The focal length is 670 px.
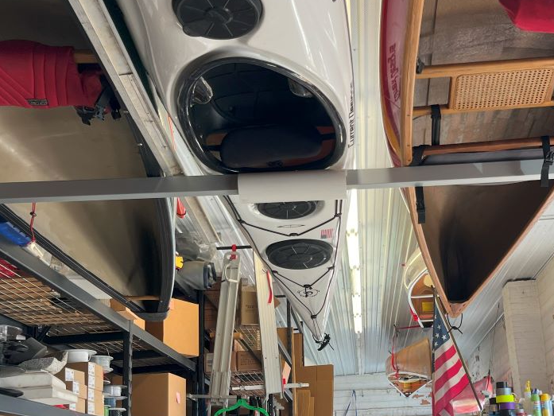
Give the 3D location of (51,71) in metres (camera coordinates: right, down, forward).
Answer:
(-0.68, -0.41, 2.19)

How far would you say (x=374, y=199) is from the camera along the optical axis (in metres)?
5.90

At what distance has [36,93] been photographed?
88.6 inches

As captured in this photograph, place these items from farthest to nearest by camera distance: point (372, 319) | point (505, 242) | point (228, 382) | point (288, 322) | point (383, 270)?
point (372, 319) > point (383, 270) > point (288, 322) > point (228, 382) > point (505, 242)

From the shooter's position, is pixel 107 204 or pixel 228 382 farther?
pixel 228 382

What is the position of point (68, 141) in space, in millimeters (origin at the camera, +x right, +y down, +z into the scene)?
(-870, -273, 3013)

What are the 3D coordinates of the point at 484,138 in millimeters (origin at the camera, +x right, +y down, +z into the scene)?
(831, -281, 2633)

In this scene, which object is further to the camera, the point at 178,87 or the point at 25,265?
the point at 25,265

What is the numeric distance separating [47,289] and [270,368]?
6.34 ft

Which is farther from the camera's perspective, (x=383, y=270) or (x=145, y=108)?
(x=383, y=270)

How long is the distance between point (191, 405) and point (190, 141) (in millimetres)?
3210

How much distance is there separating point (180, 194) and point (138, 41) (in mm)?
513

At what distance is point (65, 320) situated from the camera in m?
3.51

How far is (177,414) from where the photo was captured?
14.2 feet

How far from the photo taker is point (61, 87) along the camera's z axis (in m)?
2.24

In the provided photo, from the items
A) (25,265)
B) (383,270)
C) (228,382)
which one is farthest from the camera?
(383,270)

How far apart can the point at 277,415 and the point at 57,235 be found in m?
3.09

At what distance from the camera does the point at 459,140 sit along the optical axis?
103 inches

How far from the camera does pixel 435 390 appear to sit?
4946 mm

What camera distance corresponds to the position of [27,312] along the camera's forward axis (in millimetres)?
3372

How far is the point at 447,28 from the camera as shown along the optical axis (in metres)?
2.08

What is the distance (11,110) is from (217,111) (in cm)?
90

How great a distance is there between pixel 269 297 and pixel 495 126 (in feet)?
7.47
